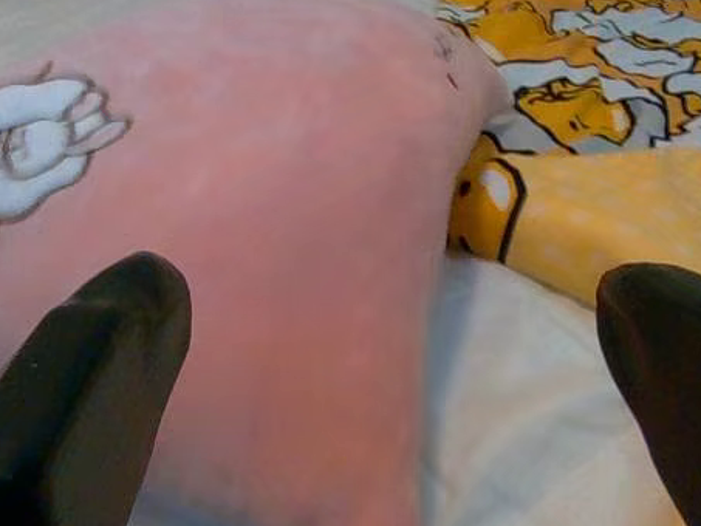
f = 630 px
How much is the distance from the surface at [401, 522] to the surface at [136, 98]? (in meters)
Approx. 0.19 meters
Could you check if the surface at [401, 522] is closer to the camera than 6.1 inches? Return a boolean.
False
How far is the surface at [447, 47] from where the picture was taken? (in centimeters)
Approx. 35 centimeters
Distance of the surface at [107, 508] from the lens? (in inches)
Approx. 3 inches
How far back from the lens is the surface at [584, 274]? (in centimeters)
Approx. 32 centimeters
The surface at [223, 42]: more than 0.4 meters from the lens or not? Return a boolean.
False
